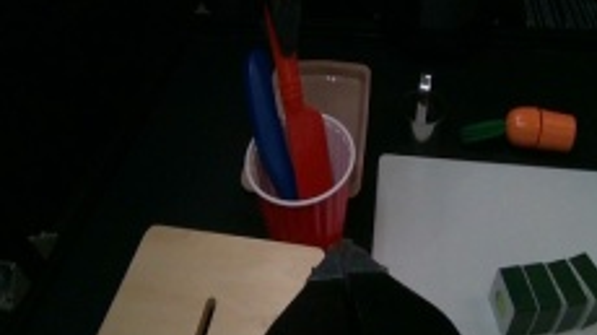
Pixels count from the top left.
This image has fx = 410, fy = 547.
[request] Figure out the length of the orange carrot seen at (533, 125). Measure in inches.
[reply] About 3.0 inches
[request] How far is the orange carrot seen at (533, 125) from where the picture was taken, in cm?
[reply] About 47.7 centimetres
